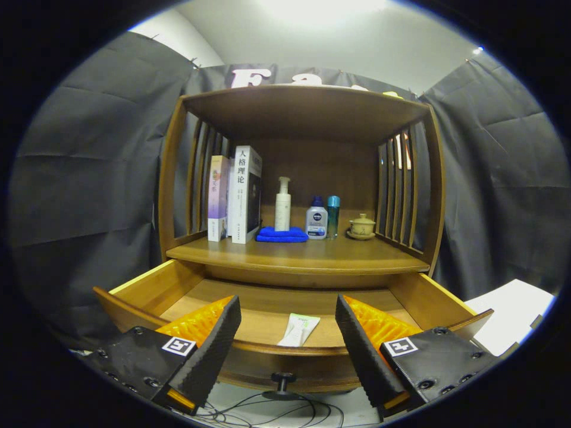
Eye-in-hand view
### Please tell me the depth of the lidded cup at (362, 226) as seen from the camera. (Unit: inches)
21.4 inches from the camera.

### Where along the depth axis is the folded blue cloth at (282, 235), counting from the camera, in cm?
About 49.9 centimeters.

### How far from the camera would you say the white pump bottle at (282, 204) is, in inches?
21.9 inches from the camera.

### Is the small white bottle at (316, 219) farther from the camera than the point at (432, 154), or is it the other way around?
Looks like the small white bottle at (316, 219).

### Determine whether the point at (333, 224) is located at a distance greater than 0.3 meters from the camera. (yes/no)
Yes.

